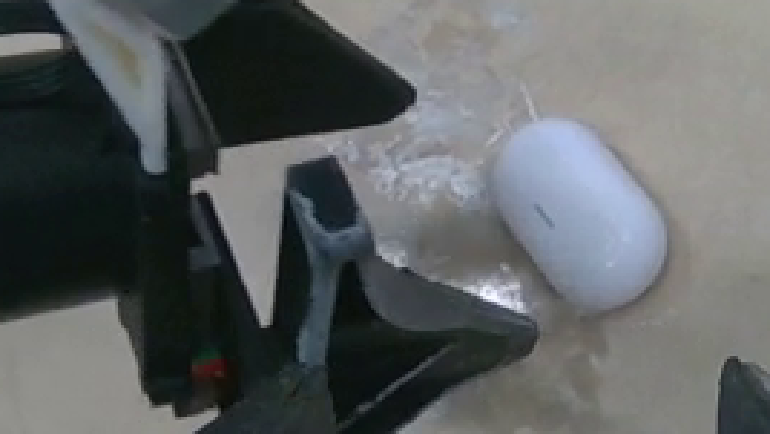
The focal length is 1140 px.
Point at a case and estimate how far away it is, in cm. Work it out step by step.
Position in the image: (581, 211)
Endpoints: (527, 252), (630, 170)
Apparent size = √((630 − 527)² + (252 − 170)²) = 132 px
Actual size ≈ 4.0 cm
Depth = focal length × actual size ÷ apparent size = 1140 × 4.0 ÷ 132 = 34.5 cm
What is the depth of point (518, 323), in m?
0.29
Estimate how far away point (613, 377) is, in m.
0.35
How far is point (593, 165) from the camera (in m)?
0.34
